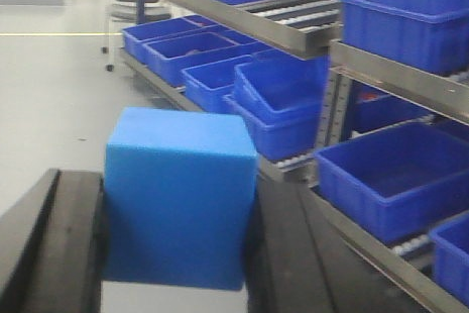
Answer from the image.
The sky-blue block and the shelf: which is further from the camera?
shelf
